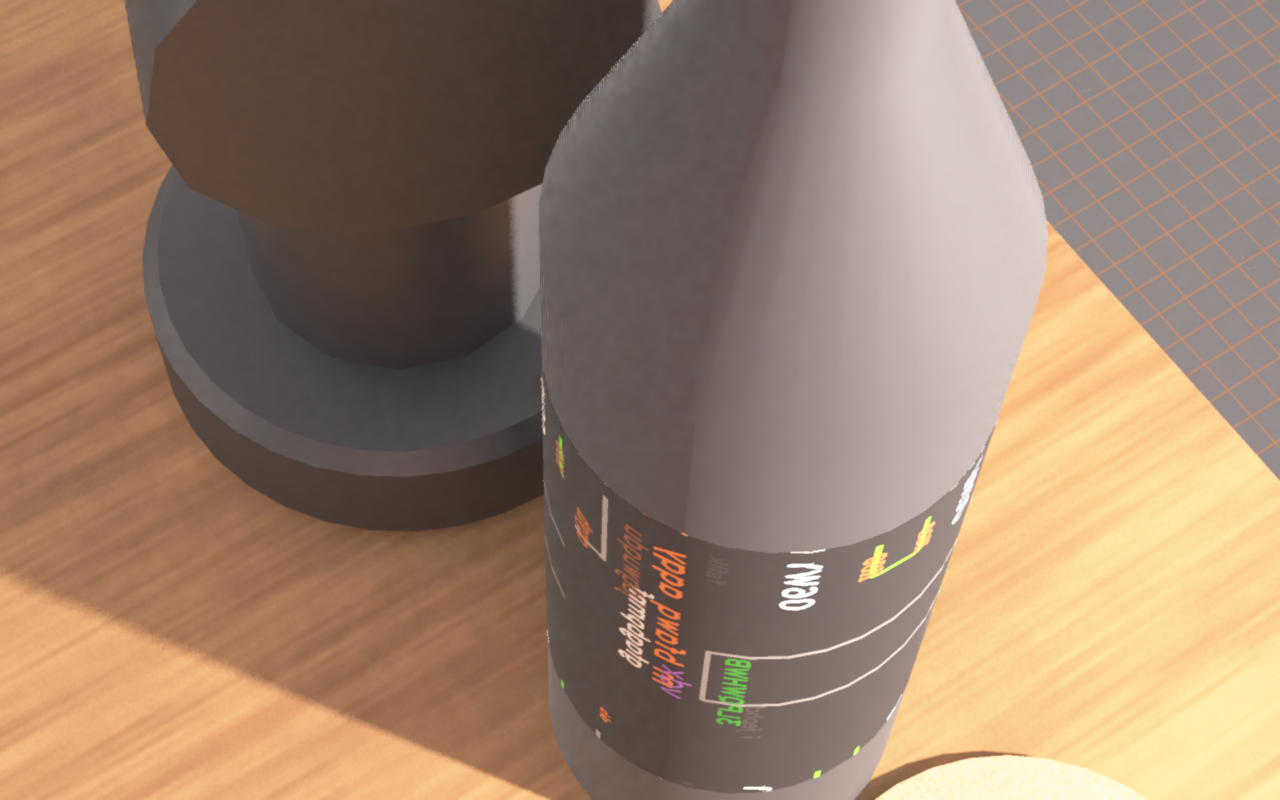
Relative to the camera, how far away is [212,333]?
50.3cm

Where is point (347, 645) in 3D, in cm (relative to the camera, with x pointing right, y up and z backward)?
(-6.5, -5.4, -50.5)

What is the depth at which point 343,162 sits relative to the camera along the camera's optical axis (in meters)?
0.404

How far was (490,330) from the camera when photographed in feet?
1.642

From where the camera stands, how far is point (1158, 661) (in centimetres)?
50.9

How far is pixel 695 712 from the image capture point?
41.5 centimetres

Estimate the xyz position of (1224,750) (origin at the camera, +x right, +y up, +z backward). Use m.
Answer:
(0.128, -0.077, -0.499)

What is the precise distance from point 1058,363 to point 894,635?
0.526ft

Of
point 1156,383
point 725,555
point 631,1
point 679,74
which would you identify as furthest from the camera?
point 1156,383

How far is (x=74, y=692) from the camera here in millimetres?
498

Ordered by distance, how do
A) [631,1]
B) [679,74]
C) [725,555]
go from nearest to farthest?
1. [679,74]
2. [725,555]
3. [631,1]

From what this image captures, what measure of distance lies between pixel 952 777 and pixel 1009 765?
1.3cm

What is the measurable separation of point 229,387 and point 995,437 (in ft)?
0.581

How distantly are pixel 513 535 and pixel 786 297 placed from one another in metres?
0.223

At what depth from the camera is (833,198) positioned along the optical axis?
297 mm

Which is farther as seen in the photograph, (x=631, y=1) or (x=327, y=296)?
(x=327, y=296)

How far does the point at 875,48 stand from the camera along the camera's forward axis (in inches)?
11.05

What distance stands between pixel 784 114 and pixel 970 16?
4.865ft

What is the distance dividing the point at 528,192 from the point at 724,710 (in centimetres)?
12.2

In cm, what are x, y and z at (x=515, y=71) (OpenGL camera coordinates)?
(-2.1, 5.7, -39.3)

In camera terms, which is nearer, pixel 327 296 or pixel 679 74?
pixel 679 74

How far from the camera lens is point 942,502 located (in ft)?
1.184

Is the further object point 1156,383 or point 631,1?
point 1156,383
